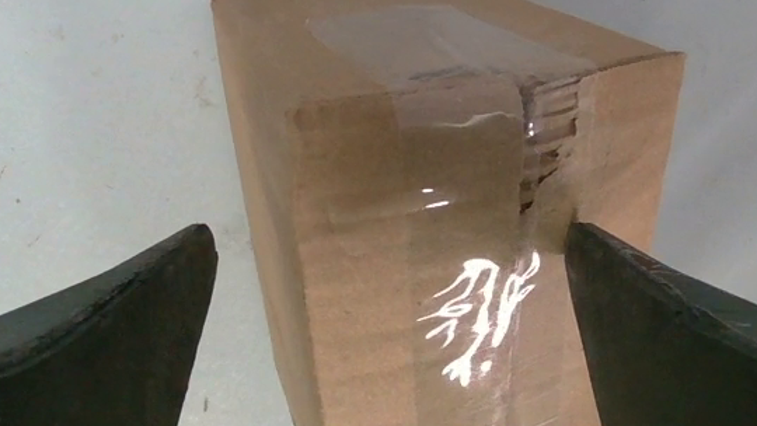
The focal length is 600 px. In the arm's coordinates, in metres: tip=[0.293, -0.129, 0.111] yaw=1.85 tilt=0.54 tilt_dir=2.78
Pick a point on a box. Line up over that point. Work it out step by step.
Box: pixel (453, 117)
Where the gripper would land: (388, 238)
Gap right in the picture ≈ 0.008 m
Gap up in the picture ≈ 0.037 m
Picture right, in the arm's axes = (cos(yaw), sin(yaw)) = (cos(1.85), sin(1.85)) = (-0.276, 0.961)
Picture up, in the arm's axes = (-sin(yaw), cos(yaw)) = (-0.961, -0.276)
Move = gap right × picture right + gap up × picture up = 0.008 × (-0.276, 0.961) + 0.037 × (-0.961, -0.276) = (-0.038, -0.003) m
Target = tip + move = (0.293, -0.129) + (-0.038, -0.003) = (0.255, -0.132) m
Distance to move = √((-0.038)² + (-0.003)²) = 0.038 m
Lined up before the move (within 0.02 m)? 0.038 ≥ 0.02, so no
